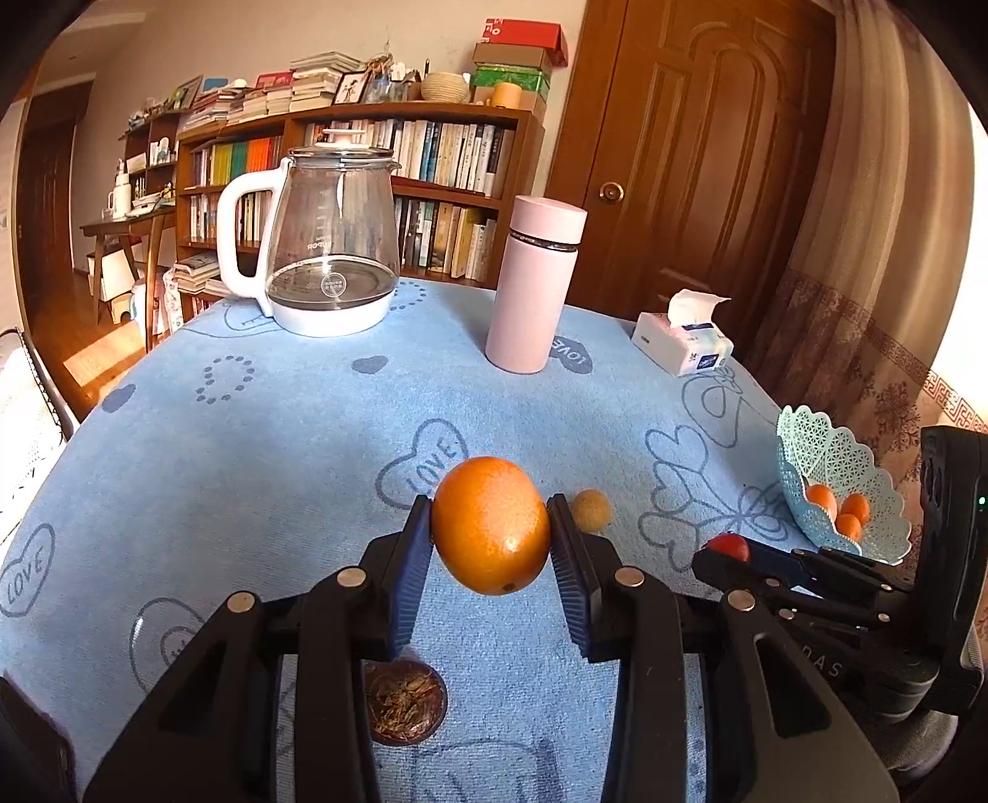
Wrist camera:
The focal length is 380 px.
Give your best guess for how wide the orange seen at x=488, y=511 is. I need it in cm. No need to be exact. Tell me briefly. Answer: That'd be about 3 centimetres.
In this picture, how far from the camera is the tissue box seen at x=694, y=346? I need it in cm. No need to be exact. Tell me briefly. Answer: It's about 42 centimetres away.
How far back from the lens is the orange seen at x=488, y=511? I need it in cm. No need to be exact. Tell me briefly. Answer: 10 centimetres, roughly.
I need to know which of the red tomato and the mint lattice basket is farther from the camera. Tell me briefly. Answer: The mint lattice basket is more distant.
